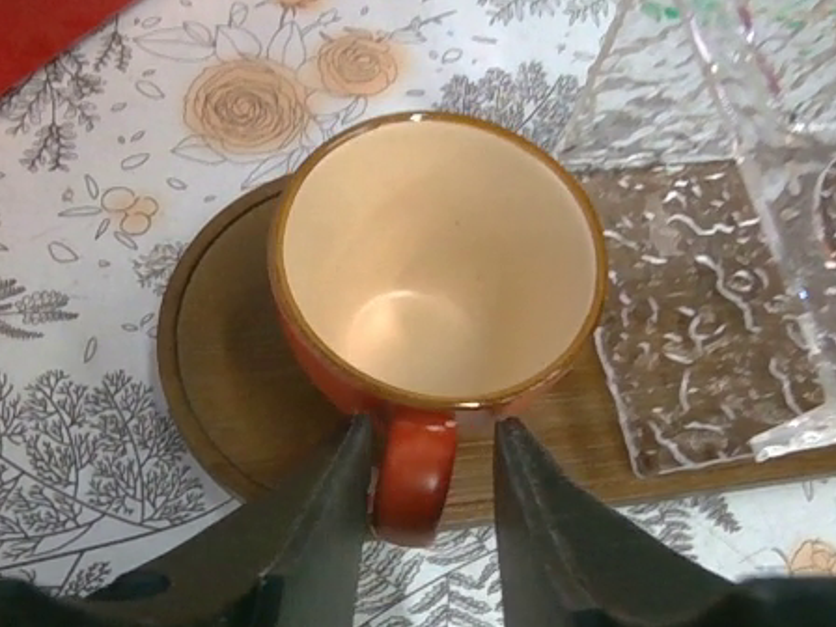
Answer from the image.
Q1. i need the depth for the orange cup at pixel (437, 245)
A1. 7.1 inches, roughly.

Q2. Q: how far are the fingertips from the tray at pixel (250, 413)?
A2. The tray at pixel (250, 413) is 2.3 inches away.

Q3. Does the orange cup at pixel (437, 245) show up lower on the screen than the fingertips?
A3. No.

